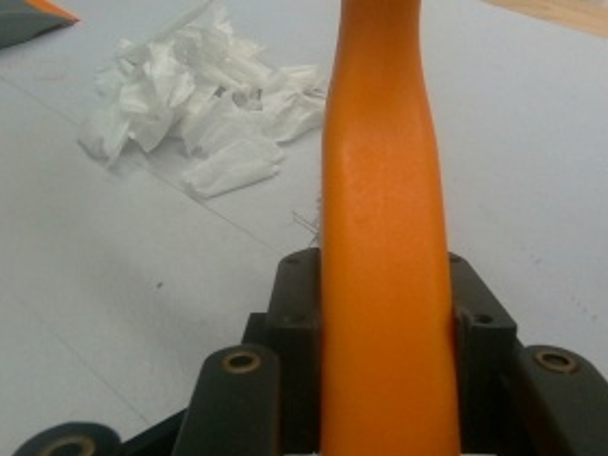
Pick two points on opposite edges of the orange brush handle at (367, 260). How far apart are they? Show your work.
True size ≈ 2.3 cm
Endpoints: (322, 260), (448, 260)
Size in pixels = 448 − 322 = 126 px
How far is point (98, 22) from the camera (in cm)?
36.7
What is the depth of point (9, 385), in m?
0.188
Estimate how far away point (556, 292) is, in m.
0.215
